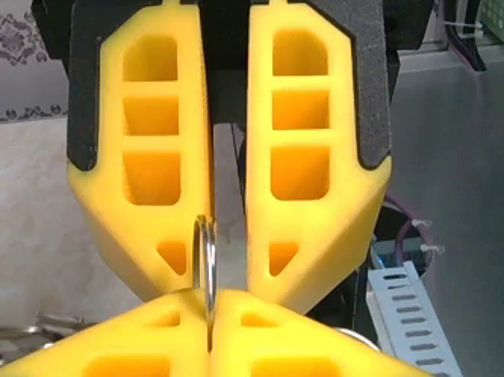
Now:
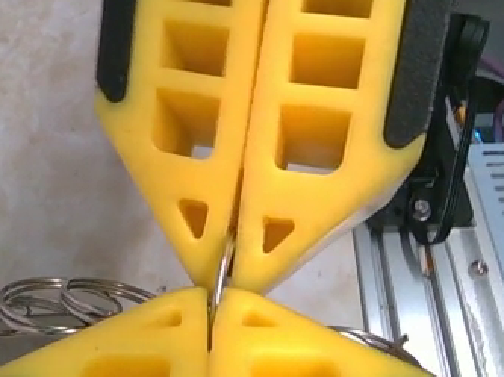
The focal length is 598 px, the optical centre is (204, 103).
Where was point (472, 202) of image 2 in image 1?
[376, 324]
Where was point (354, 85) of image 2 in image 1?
moved
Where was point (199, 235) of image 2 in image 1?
moved
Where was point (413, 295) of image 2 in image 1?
out of view
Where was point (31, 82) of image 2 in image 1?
out of view
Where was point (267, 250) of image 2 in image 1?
moved
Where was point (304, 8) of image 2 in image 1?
moved
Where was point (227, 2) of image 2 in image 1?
moved
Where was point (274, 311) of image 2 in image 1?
on the gripper
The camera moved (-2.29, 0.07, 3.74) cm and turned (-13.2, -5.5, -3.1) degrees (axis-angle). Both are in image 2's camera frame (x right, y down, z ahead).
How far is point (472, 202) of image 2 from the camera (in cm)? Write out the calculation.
Match in image 1: (376, 324)
Lens distortion: small
With the camera's turn undone = (376, 324) rotated by (13.2, 5.5, 3.1) degrees = (420, 192)
Parallax in x = 420 − 472 = -52 px
Pixels from centre = 420 − 204 = 216 px
Depth = (focal length × move right − pixels from centre × move ahead) / parallax = (598 × (-2.29) − 216 × 3.74) / (-52) = (-1369.42 − 807.84) / (-52) = -2177.26 / (-52) = 41.9 cm
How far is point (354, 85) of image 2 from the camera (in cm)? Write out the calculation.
Match in image 1: it moved, so can't triangulate
Estimated depth ≈ 9.6 cm
